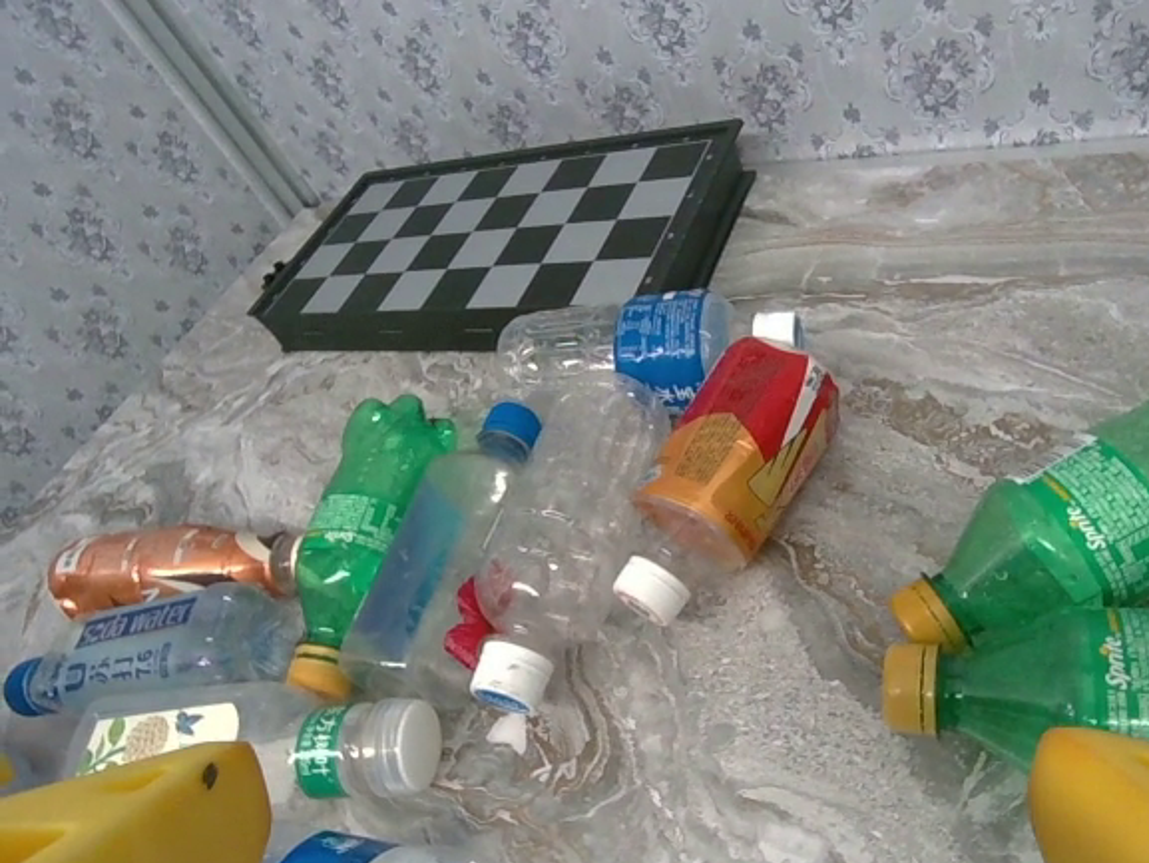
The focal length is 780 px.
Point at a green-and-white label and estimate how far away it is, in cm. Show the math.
Position in the image: (315, 758)
Edge pixels: (318, 798), (322, 708)
Span in the image = √((322 - 318)² + (798 - 708)²) = 90 px
True span ≈ 3.6 cm
Depth = focal length × true span / span in the image = 780 × 3.6 / 90 = 31.2 cm
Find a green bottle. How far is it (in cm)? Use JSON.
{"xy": [1108, 527], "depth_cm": 25.5}
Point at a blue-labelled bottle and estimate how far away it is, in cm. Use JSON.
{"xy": [228, 632], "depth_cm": 37.6}
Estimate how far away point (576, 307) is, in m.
0.431
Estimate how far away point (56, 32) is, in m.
0.647
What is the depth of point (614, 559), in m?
0.336
